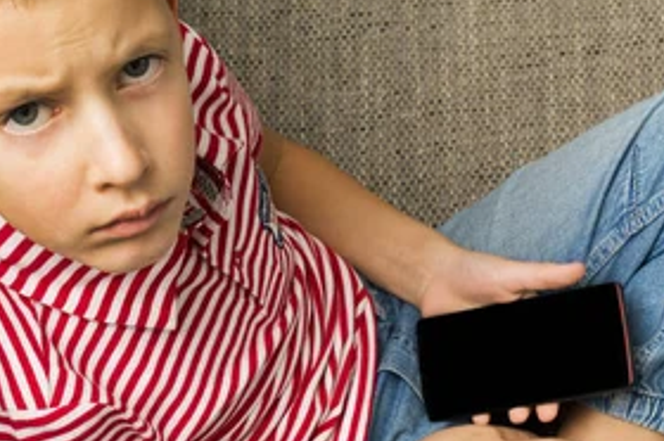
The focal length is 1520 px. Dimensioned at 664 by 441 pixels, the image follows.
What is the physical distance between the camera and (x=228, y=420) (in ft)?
3.27

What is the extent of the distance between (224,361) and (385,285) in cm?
22

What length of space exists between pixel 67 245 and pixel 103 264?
0.08ft

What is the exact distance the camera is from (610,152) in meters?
1.09

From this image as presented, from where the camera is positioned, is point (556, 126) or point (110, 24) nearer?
point (110, 24)

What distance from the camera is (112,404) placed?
35.5 inches

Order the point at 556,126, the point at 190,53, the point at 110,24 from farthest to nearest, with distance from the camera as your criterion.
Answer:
the point at 556,126
the point at 190,53
the point at 110,24

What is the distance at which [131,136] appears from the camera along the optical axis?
0.79m

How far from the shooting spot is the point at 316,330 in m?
1.07

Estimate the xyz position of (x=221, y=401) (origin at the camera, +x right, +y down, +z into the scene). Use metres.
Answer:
(-0.07, 0.12, 0.97)

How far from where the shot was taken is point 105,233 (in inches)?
32.1

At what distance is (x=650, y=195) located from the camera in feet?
3.50

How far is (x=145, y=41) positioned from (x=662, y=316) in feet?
1.51

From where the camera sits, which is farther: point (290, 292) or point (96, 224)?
point (290, 292)

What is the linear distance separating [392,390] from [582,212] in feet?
0.62

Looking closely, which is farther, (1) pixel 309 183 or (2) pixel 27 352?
(1) pixel 309 183

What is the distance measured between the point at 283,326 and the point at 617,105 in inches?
15.5

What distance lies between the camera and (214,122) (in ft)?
3.36

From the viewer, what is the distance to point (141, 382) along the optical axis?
3.02ft

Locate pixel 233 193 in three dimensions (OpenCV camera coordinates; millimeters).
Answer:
(-64, -18, 993)

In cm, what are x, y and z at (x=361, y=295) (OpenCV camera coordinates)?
(2, 6, 112)

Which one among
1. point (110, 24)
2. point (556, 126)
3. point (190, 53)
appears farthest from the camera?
point (556, 126)

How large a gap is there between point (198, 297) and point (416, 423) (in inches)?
8.8
